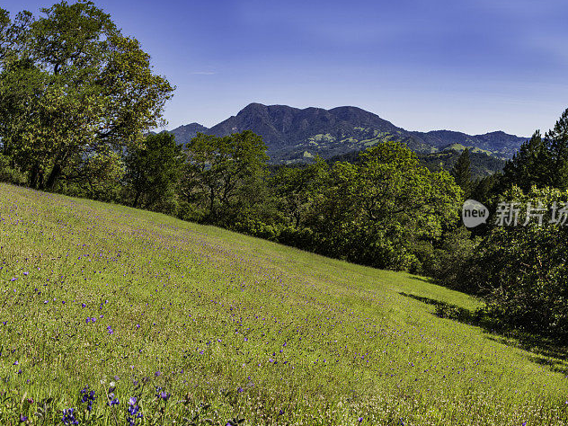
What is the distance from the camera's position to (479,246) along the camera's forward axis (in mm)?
20782

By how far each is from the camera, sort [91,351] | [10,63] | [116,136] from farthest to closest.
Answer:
[116,136] → [10,63] → [91,351]

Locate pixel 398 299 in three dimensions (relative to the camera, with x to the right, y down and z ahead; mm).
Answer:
(6281, 4737, 18072)

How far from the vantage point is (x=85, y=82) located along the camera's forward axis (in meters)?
31.6

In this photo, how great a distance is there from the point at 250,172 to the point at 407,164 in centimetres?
2317

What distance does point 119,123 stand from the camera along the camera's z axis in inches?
1294

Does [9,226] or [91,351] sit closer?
[91,351]

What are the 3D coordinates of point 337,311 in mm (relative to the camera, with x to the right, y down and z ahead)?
(1873, 3414, 11594)

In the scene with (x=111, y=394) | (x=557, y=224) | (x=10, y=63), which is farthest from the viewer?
(x=10, y=63)

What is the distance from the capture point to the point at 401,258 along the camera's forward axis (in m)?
37.0

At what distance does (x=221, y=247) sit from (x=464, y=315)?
14.9 m

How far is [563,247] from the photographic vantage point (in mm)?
14394

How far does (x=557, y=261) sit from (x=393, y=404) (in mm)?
15339

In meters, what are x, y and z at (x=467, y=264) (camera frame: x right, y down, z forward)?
(20.08, 5.64, 35.67)

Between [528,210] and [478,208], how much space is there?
2054 inches

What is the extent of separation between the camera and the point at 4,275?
624 cm

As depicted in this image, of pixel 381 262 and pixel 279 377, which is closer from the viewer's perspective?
pixel 279 377

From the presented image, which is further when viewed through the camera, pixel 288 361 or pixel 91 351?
pixel 288 361

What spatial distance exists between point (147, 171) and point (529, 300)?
46.0 meters

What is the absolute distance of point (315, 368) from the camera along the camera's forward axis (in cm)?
581

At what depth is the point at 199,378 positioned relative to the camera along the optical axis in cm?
426

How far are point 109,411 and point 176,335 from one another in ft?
9.70

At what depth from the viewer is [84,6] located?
101 ft
